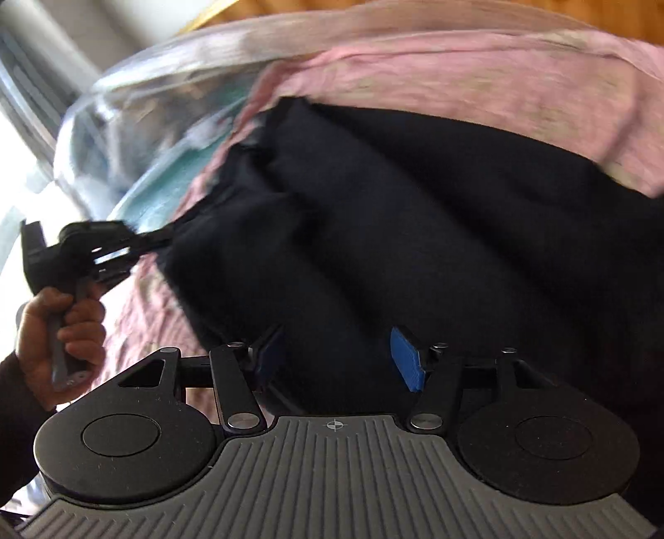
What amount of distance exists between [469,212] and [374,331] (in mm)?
114

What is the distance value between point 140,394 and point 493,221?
226mm

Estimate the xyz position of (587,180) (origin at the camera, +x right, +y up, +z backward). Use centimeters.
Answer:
(19.5, 7.0, -18.1)

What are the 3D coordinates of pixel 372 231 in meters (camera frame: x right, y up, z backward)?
(0.025, 0.030, -0.249)

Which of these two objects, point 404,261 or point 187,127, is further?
point 187,127

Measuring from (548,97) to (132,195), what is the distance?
76.1 centimetres

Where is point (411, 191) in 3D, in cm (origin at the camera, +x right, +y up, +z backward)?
(5.8, 6.4, -24.7)

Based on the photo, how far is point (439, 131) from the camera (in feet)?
0.90

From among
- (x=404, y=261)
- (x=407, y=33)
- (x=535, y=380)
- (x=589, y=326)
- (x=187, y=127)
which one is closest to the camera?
(x=535, y=380)

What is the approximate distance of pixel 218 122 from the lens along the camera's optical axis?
52.0 centimetres

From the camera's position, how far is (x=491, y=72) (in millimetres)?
286

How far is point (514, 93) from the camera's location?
0.26m

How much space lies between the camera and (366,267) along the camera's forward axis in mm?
235

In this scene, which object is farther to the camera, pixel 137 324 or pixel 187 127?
pixel 187 127

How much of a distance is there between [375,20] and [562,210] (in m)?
0.32

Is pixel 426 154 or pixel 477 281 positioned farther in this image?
pixel 426 154

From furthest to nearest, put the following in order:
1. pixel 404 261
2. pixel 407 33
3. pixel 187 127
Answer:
pixel 187 127
pixel 407 33
pixel 404 261

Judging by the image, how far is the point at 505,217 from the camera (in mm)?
202

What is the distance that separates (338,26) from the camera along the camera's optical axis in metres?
0.32

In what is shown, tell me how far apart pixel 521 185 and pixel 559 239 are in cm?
5.8

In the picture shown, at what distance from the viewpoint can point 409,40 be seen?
0.32 meters

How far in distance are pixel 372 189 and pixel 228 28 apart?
366 mm

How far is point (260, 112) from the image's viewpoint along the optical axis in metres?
0.47
